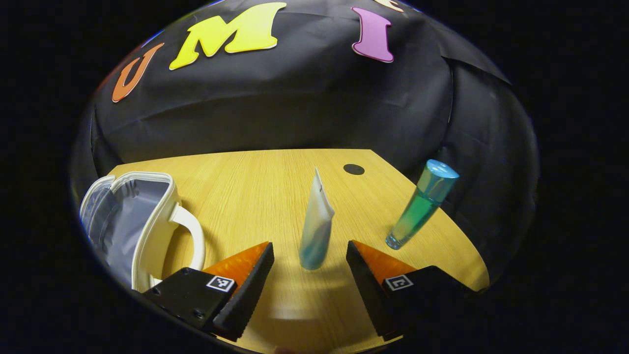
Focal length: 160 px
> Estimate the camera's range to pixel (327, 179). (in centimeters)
approximately 34.4 centimeters
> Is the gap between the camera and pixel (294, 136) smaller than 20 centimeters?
no
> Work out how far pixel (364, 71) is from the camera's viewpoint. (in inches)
approximately 13.9 inches
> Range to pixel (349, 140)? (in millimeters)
approximately 506 millimeters
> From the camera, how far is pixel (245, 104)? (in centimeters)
approximately 35.3 centimeters
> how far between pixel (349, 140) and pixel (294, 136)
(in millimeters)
approximately 184 millimeters
